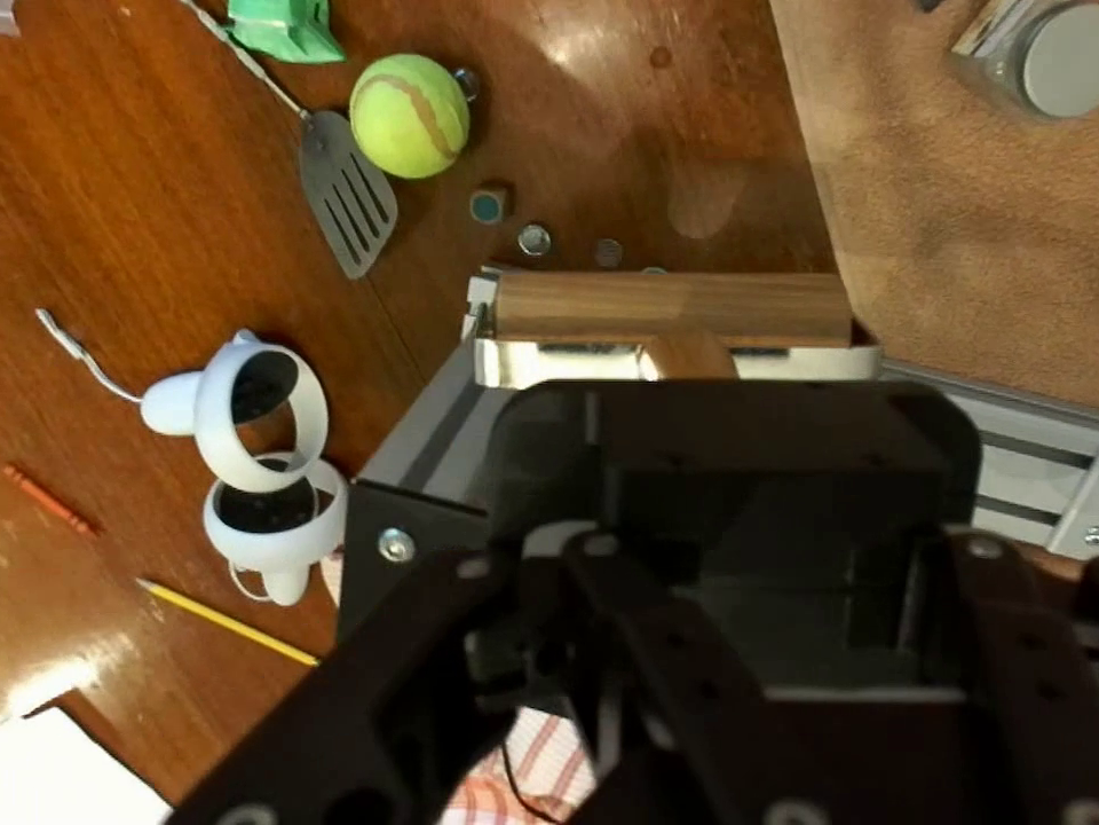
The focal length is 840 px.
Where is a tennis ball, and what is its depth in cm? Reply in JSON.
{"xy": [409, 116], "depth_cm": 43.3}
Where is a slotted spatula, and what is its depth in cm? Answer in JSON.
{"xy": [347, 195], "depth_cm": 49.6}
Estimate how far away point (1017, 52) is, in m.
0.344
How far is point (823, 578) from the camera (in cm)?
13.4
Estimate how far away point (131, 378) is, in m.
0.599
